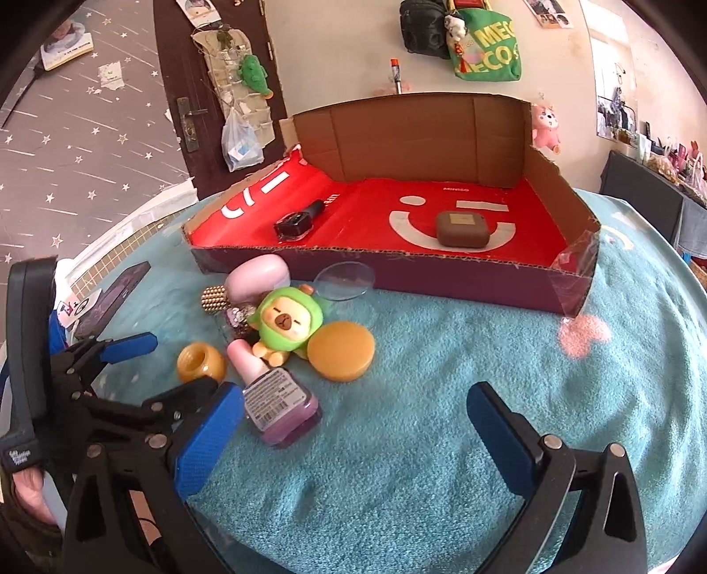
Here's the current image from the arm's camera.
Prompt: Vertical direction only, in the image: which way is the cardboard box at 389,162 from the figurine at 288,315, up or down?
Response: Up

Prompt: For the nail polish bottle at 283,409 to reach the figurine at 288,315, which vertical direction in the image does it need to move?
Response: Up

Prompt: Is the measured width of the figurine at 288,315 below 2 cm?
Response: No

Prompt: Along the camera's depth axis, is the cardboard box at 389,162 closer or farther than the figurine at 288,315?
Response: Farther

